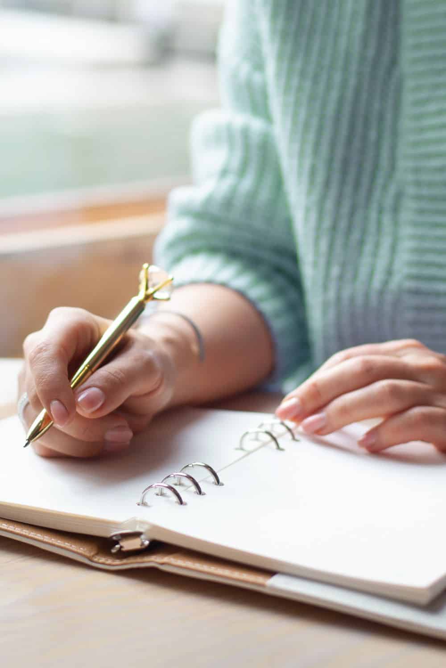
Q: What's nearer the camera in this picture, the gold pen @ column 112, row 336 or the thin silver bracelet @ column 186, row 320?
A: The gold pen
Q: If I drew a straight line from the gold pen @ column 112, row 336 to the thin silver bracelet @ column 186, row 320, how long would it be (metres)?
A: 0.147 metres
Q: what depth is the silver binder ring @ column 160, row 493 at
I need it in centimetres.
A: 53.8 centimetres
